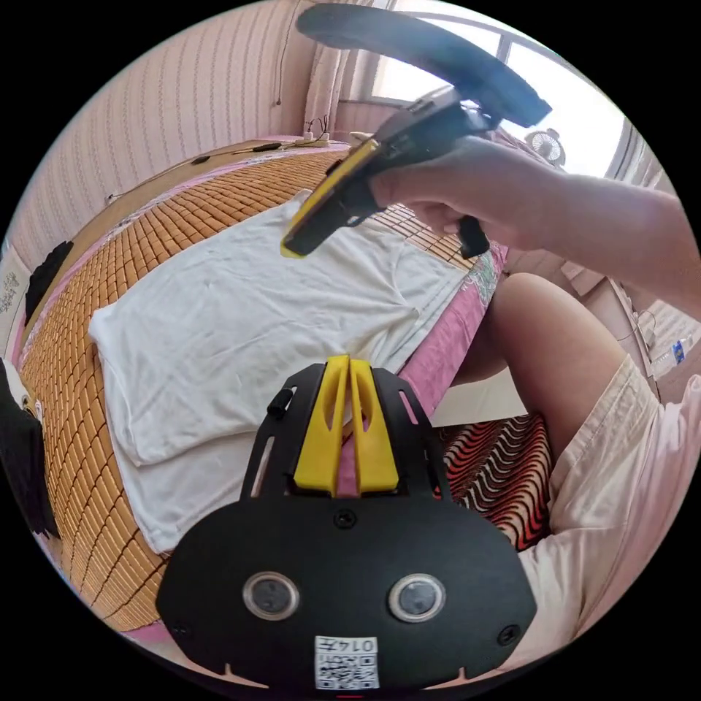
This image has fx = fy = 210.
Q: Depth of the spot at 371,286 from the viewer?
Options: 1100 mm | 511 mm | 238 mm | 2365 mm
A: 238 mm
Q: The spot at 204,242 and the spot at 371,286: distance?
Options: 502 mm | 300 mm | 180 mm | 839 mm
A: 300 mm
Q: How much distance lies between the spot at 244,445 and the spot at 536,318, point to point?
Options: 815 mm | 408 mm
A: 408 mm
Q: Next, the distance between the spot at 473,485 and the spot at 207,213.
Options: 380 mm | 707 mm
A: 707 mm
